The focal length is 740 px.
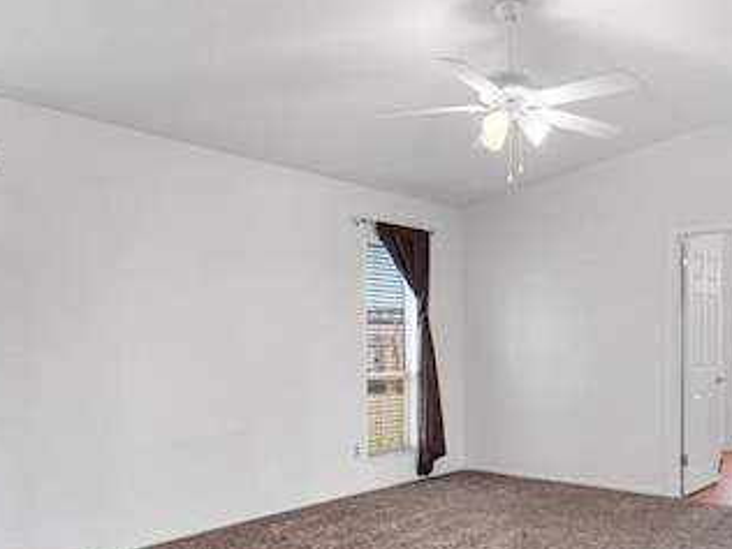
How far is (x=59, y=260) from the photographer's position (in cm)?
451

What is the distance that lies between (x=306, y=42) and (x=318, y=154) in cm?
165

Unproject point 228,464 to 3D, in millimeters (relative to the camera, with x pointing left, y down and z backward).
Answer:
(918, 1307, -5179)

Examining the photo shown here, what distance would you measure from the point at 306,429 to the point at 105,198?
2.14m

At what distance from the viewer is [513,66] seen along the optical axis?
165 inches

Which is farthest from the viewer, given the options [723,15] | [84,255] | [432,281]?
[432,281]

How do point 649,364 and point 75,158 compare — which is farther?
point 649,364

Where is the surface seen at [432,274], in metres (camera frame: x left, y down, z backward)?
(-0.61, 0.01, -6.71)

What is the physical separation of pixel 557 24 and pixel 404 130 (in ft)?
5.37

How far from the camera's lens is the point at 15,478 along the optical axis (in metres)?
4.24

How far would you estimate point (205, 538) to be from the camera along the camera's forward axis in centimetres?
483

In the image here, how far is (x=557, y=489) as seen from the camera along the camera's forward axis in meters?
5.77

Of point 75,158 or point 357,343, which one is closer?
point 75,158

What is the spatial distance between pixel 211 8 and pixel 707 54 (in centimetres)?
252

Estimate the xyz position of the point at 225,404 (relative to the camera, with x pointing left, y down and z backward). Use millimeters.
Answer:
(928, 895, -5205)

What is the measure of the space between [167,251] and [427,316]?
2409 mm

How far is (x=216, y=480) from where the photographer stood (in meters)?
5.11

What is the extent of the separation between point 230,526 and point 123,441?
38.0 inches

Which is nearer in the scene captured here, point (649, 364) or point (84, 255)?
point (84, 255)

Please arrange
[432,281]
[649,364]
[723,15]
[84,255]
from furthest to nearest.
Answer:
1. [432,281]
2. [649,364]
3. [84,255]
4. [723,15]

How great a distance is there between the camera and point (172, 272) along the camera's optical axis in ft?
16.4

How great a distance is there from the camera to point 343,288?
6.02 m

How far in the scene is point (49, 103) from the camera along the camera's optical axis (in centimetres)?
444
